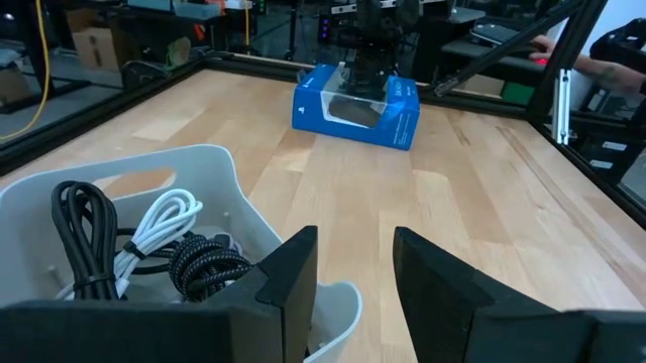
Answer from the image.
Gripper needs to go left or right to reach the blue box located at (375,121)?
right
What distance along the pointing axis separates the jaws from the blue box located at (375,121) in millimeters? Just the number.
409
